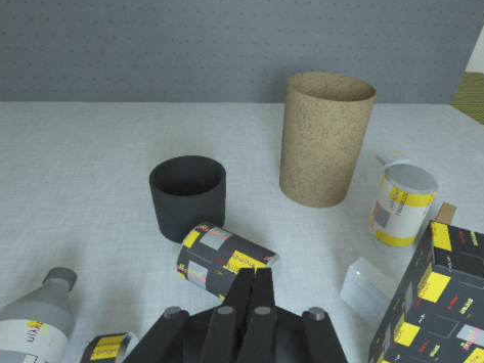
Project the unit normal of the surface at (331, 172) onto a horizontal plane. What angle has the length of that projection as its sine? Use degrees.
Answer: 88°.
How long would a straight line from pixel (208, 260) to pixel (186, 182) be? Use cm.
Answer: 19.0 cm.
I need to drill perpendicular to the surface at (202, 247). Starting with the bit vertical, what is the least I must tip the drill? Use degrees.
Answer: 28°.
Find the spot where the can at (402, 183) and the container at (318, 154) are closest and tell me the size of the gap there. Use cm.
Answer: 5.5 cm.
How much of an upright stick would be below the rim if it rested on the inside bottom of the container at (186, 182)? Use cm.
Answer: 8.1 cm.
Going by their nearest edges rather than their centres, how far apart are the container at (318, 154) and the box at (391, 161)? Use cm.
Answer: 12.2 cm.
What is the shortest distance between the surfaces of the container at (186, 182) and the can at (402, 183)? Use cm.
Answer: 22.9 cm.
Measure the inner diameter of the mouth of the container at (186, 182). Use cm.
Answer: 9.8 cm.
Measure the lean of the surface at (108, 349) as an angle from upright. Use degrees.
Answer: 71°.
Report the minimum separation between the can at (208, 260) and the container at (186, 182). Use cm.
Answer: 1.9 cm.
